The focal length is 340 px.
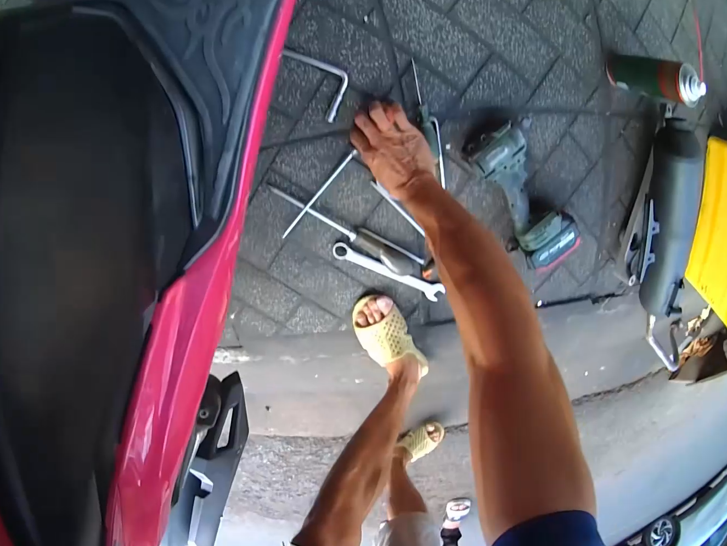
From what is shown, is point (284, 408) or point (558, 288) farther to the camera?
point (284, 408)

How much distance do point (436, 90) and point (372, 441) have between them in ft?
1.882

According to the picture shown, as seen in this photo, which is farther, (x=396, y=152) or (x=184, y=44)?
(x=396, y=152)

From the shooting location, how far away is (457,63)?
1.459 feet

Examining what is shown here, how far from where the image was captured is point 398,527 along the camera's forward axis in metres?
0.524

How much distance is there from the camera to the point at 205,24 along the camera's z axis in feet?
0.571

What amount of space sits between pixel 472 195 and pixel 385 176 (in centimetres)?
19.5

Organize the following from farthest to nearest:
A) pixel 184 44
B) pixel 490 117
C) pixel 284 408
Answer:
1. pixel 284 408
2. pixel 490 117
3. pixel 184 44

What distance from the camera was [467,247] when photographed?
1.004 feet

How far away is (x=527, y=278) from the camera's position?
2.095ft

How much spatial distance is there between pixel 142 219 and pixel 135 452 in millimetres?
153

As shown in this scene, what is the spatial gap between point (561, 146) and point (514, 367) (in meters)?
0.479

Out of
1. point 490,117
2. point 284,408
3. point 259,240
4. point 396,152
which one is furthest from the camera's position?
point 284,408

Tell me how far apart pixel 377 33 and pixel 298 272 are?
0.451 metres

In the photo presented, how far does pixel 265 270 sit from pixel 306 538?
48.2 cm

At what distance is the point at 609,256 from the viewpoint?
606mm

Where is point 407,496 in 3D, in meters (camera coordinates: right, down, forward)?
(0.140, 0.587, 0.757)

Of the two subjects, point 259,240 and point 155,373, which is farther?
point 259,240

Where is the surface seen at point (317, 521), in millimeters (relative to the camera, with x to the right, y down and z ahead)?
(-48, 334, 363)

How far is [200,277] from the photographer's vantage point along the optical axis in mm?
211

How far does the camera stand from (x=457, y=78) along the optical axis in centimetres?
45.7

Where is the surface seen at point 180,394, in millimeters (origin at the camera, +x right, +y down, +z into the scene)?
(-123, 85, 199)

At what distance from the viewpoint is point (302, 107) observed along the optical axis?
1.592 feet
